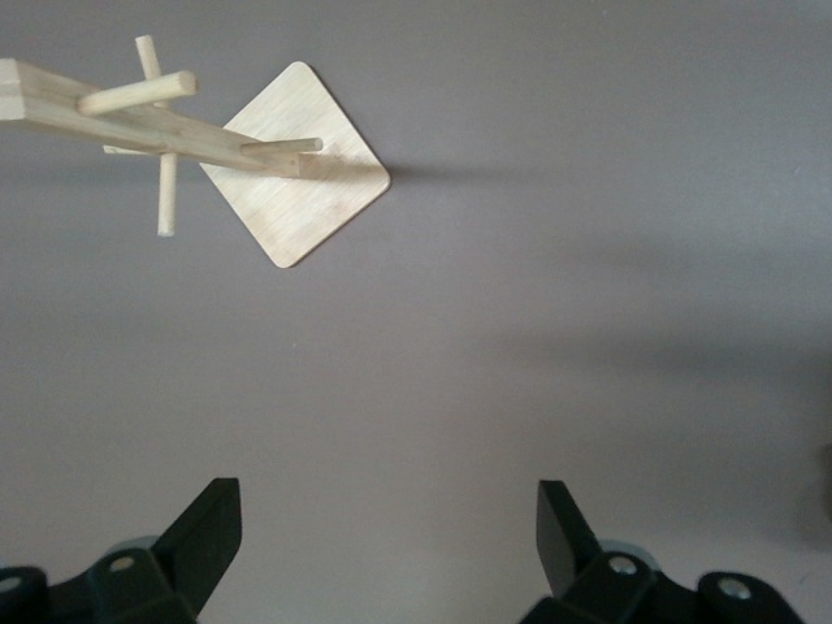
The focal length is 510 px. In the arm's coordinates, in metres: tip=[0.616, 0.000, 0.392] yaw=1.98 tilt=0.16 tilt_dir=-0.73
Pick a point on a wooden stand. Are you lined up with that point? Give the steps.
Wooden stand: pixel (290, 163)
Where the gripper would land: (463, 318)
Offset right in the picture ≈ -0.171 m
Offset up in the picture ≈ 0.164 m
Picture right, in the arm's axes = (cos(yaw), sin(yaw)) = (cos(1.98), sin(1.98)) = (-0.398, 0.917)
Picture up, in the arm's axes = (-sin(yaw), cos(yaw)) = (-0.917, -0.398)
Move = offset right × picture right + offset up × picture up = -0.171 × (-0.398, 0.917) + 0.164 × (-0.917, -0.398) = (-0.082, -0.222) m
Target = tip + move = (0.616, 0.000) + (-0.082, -0.222) = (0.534, -0.222) m
Length of the move = √((-0.082)² + (-0.222)²) = 0.237 m
Lined up (within 0.02 m)? 0.237 ≥ 0.02, so no
